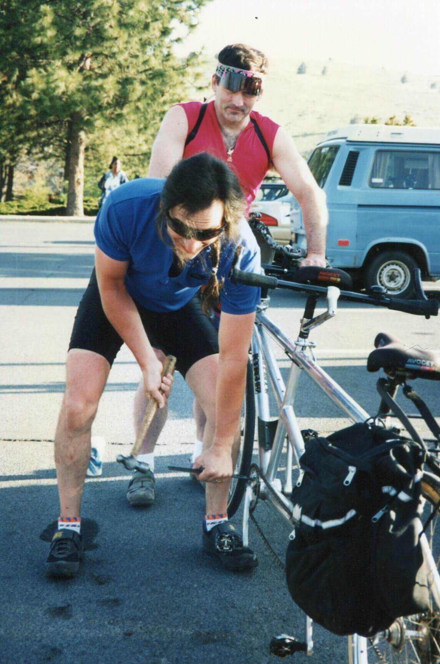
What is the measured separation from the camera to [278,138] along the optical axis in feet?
11.4

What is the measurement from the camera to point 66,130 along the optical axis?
110 feet

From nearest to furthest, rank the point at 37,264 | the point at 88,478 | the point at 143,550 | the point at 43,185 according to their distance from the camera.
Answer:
the point at 143,550, the point at 88,478, the point at 37,264, the point at 43,185

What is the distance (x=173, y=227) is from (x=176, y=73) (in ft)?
99.9

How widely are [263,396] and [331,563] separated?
1477mm

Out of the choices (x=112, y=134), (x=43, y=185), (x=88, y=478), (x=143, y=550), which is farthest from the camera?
(x=43, y=185)

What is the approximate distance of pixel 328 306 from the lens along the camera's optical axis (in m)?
2.61

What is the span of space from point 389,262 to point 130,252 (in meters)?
8.40

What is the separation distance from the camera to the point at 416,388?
244 inches

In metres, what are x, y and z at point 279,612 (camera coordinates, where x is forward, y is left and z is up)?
(2.91, -0.23, -1.06)

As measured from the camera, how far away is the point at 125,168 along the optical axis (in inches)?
1475

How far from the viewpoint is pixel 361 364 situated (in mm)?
6914

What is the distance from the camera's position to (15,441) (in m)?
4.64

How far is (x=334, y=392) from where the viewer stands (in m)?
2.46

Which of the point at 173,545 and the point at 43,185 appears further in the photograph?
the point at 43,185

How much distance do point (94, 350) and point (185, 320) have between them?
1.39ft

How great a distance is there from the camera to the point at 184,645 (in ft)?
8.82

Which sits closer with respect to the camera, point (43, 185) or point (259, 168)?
point (259, 168)

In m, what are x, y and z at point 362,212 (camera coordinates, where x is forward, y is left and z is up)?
(10.54, -1.95, 1.64)

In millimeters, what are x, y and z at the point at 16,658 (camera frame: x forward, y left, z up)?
(2574, 684, -1097)

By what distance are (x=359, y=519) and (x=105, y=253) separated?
4.68 ft

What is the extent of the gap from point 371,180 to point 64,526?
8.32 m
